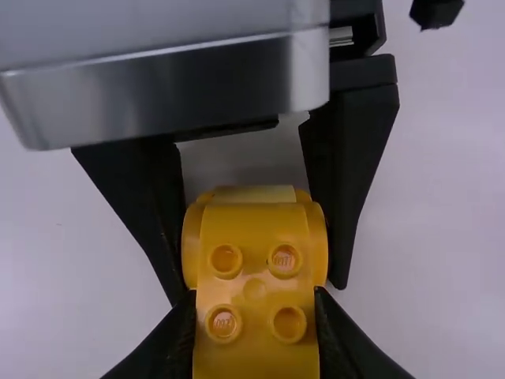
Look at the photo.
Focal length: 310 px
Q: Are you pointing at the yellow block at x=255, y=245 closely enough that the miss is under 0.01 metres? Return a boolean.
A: False
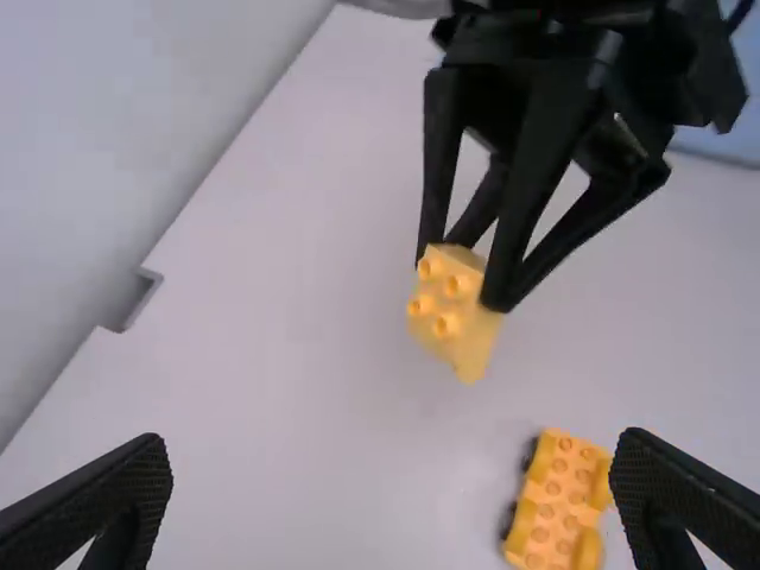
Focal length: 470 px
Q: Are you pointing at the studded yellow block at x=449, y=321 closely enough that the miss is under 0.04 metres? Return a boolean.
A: True
